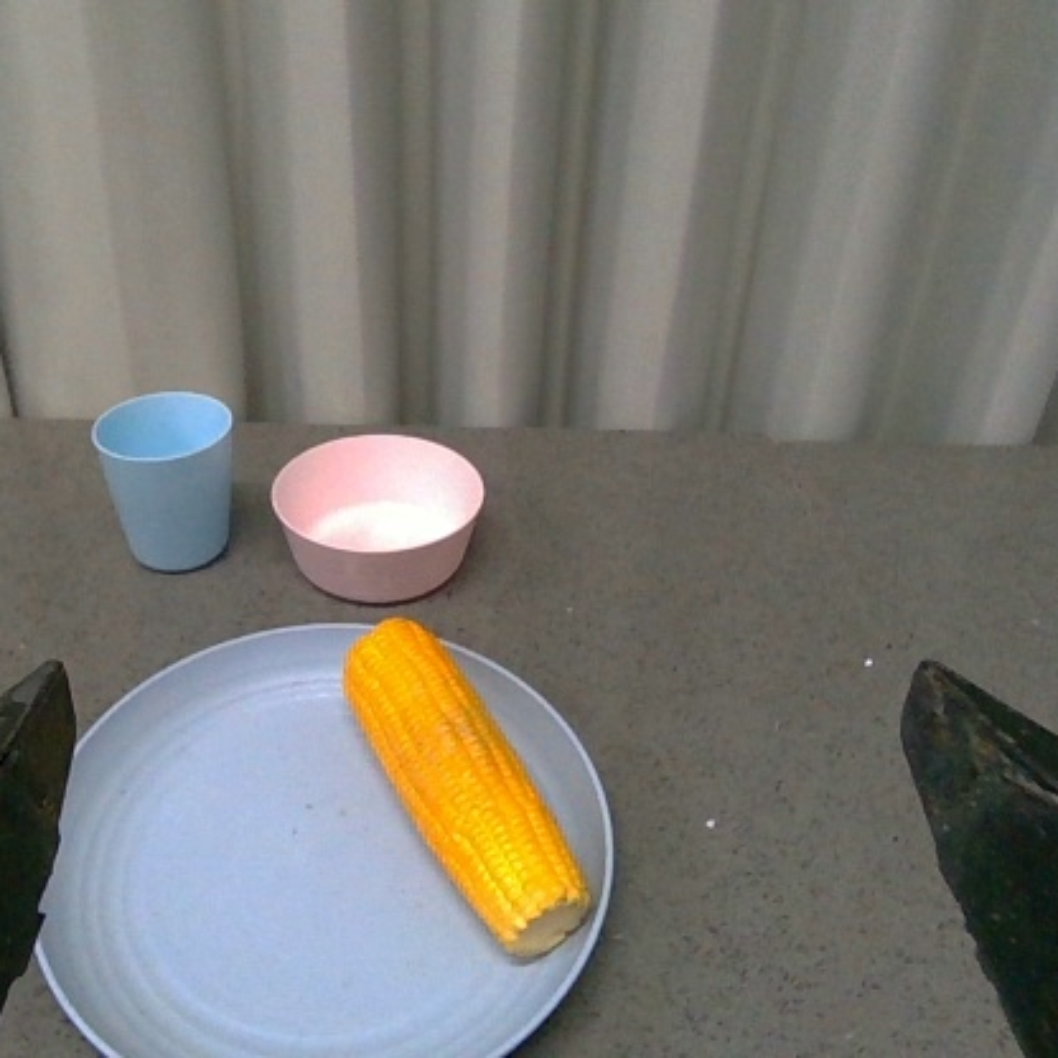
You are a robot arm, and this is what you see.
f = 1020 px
- true width of the corn (cm): 4.8
- the corn measured length (cm): 15.1
